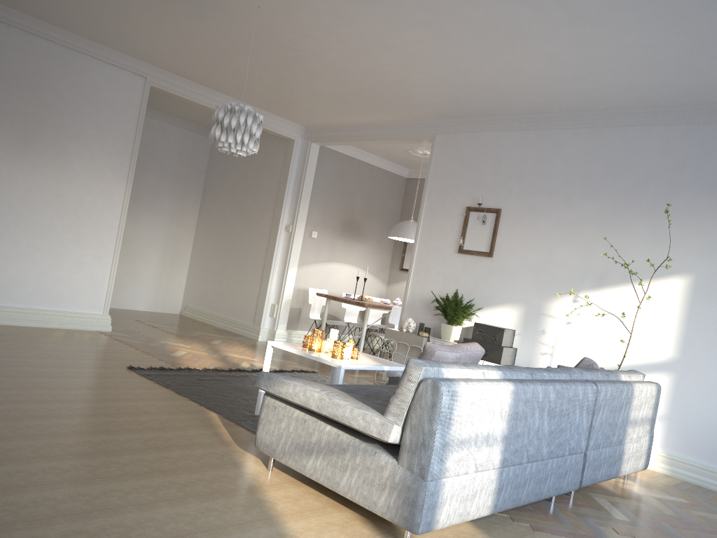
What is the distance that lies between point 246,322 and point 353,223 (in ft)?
6.86

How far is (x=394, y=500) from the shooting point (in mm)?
2472

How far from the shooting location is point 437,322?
624 centimetres

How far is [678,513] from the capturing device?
3669mm

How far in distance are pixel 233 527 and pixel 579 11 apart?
10.9 feet

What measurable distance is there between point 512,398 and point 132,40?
484 cm

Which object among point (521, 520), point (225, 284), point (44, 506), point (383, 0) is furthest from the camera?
point (225, 284)

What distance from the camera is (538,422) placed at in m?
2.98

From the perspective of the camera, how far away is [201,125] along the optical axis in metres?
9.00

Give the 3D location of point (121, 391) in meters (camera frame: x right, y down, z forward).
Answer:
(-1.58, 0.75, 4.13)

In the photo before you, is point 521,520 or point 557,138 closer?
point 521,520

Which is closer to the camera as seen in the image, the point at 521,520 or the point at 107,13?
the point at 521,520

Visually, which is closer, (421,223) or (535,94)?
(535,94)

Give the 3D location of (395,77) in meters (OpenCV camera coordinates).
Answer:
(0.32, -1.74, 5.36)

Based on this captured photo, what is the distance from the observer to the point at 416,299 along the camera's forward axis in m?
6.46

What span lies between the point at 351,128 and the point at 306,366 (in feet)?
9.40

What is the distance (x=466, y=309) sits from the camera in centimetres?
584

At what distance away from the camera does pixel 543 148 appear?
18.6ft

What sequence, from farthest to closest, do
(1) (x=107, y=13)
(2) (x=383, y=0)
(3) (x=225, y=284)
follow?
(3) (x=225, y=284) → (1) (x=107, y=13) → (2) (x=383, y=0)

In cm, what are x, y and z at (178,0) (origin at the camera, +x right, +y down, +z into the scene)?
(-132, -204, 455)

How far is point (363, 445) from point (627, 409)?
6.62 ft

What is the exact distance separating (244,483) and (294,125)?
572cm

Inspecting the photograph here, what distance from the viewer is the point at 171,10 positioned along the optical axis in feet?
15.6
